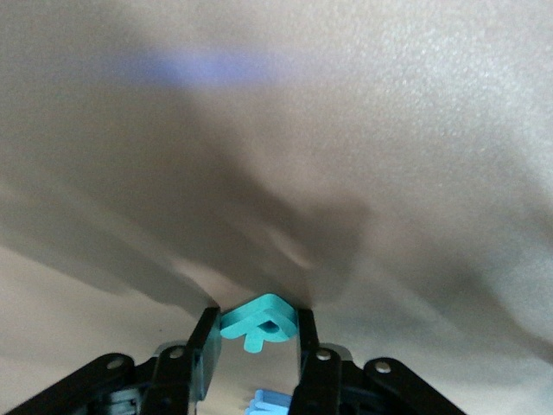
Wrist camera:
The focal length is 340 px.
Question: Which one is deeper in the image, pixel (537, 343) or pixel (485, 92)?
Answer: Pixel (537, 343).

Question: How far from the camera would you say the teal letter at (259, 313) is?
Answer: 143 mm.

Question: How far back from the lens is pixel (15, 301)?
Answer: 154 mm.

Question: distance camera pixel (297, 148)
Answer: 101 mm.

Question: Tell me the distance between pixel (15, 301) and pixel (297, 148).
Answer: 152 mm.

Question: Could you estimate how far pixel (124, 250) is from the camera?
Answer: 131 mm.

